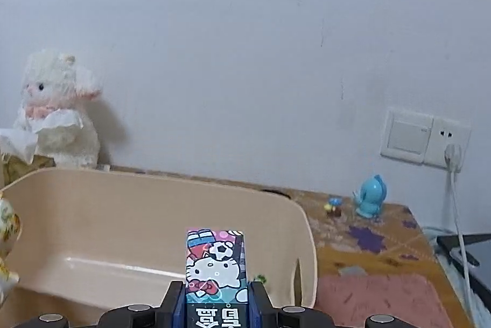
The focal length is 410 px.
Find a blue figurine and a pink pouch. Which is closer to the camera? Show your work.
Blue figurine: at (373, 195), depth ≈ 62.6 cm
Pink pouch: at (376, 300), depth ≈ 36.0 cm
Comparison: 36.0 < 62.6
Answer: pink pouch
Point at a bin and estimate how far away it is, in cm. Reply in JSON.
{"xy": [112, 214], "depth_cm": 44.0}
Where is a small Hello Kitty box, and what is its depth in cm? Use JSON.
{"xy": [217, 279], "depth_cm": 13.7}
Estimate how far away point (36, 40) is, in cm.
66.2
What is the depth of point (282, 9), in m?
0.603
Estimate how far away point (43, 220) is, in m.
0.427
